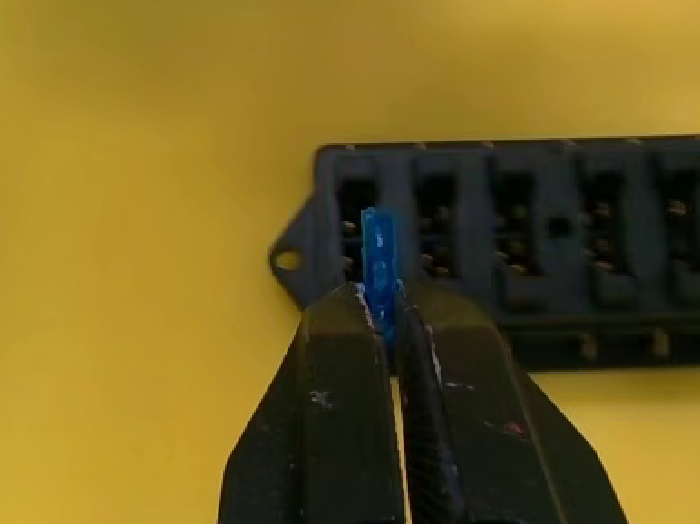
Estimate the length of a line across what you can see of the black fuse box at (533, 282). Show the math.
Physical span ≈ 4.5 cm
Endpoints: (530, 139), (536, 368)
Span in pixels = √((536 - 530)² + (368 - 139)²) = 229 px
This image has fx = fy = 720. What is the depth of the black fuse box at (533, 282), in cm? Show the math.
Depth = focal length · physical span / span in pixels = 720 · 4.5 / 229 = 14.1 cm
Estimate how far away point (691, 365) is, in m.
0.142
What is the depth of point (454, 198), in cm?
13.8
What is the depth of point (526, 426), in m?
0.067
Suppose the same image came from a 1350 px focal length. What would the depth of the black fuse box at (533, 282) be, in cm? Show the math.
Depth = focal length · physical span / span in pixels = 1350 · 4.5 / 229 = 26.5 cm
